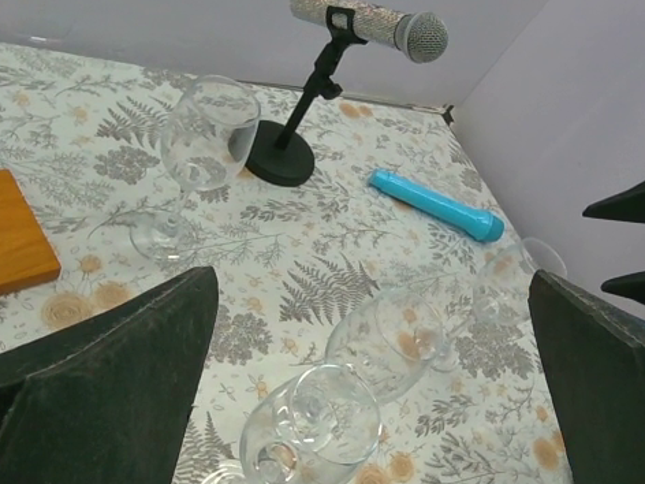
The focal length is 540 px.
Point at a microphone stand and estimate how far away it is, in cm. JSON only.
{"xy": [282, 156], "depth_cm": 73.4}
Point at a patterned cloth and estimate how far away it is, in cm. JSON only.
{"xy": [469, 464], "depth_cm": 59.5}
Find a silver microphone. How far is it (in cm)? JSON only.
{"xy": [418, 34], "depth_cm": 53.7}
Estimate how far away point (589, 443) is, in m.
0.108
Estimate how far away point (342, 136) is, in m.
0.871
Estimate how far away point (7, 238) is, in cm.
46.3
